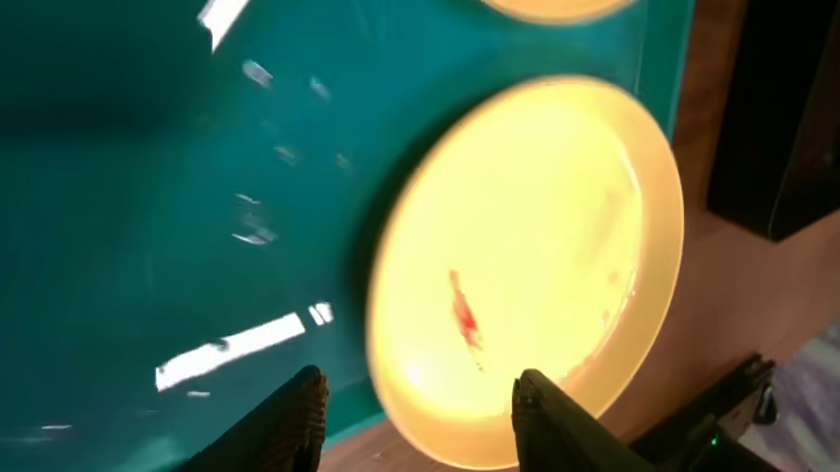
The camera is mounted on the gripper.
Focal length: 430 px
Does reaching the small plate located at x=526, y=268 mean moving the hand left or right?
Right
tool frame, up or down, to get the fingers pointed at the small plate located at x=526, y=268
Down
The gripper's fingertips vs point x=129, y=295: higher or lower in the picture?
Lower
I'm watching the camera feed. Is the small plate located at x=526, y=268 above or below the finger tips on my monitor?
Above
